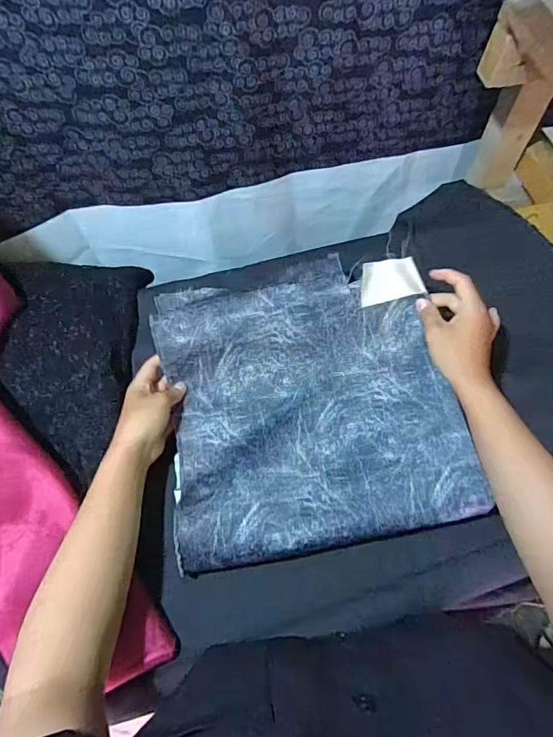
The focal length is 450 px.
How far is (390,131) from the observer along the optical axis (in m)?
0.700

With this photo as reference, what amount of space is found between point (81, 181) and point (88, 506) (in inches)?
19.75

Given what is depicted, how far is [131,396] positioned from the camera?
1.578ft

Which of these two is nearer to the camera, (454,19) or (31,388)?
(31,388)

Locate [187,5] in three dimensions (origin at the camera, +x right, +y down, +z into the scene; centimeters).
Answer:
(-9.8, -39.9, 48.9)

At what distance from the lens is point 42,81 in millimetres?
542

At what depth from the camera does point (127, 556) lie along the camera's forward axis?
409mm

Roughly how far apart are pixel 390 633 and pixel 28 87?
0.694 m

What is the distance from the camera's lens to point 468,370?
17.04 inches

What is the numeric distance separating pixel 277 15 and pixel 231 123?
0.139m

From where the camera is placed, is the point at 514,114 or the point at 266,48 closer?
the point at 266,48

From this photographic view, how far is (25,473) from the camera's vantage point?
43.4 centimetres

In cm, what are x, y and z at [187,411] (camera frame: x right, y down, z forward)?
(-10.2, 4.9, 51.0)

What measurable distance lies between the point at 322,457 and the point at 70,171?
551mm

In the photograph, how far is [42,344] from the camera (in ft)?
1.735

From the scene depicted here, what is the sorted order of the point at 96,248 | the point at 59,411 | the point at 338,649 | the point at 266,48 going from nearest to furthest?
1. the point at 338,649
2. the point at 59,411
3. the point at 266,48
4. the point at 96,248

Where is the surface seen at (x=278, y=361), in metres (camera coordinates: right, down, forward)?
(0.002, -0.009, 0.523)

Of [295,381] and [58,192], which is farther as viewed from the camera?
[58,192]

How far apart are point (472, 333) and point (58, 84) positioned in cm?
56.3

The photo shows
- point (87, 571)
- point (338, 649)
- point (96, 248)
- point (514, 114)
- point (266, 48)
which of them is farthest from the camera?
point (96, 248)

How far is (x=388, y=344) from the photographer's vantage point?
0.510 m

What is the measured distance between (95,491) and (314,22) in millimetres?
586

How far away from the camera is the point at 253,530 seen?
0.434 metres
